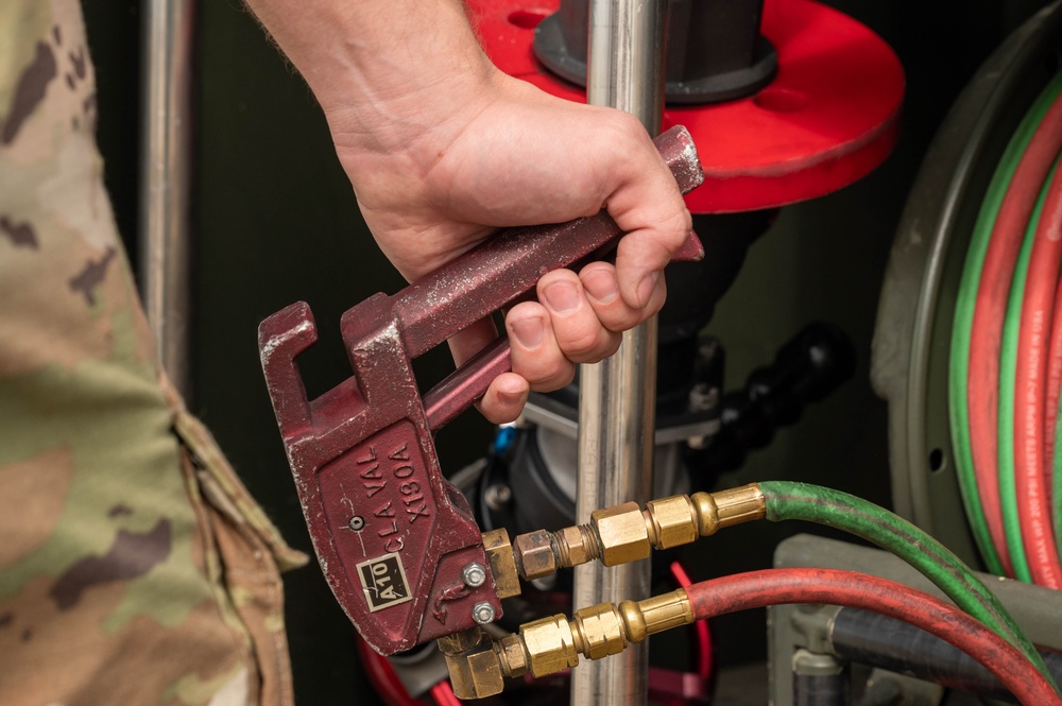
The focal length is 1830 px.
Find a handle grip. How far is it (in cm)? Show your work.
Position in the image: (517, 262)
Edge pixels: (345, 326), (696, 157)
Apparent size = √((696 - 345)² + (326 - 157)²) = 390 px
Actual size ≈ 17.5 cm
Depth = focal length × actual size / apparent size = 1830 × 17.5 / 390 = 82.1 cm
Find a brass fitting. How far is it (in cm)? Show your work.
Position in the image: (636, 530)
Edge pixels: (492, 566), (764, 500)
Apparent size = √((764 - 492)² + (566 - 500)²) = 280 px
Actual size ≈ 12.8 cm
Depth = focal length × actual size / apparent size = 1830 × 12.8 / 280 = 83.7 cm
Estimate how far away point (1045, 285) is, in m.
1.08
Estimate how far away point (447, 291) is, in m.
0.81
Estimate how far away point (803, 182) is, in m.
0.98
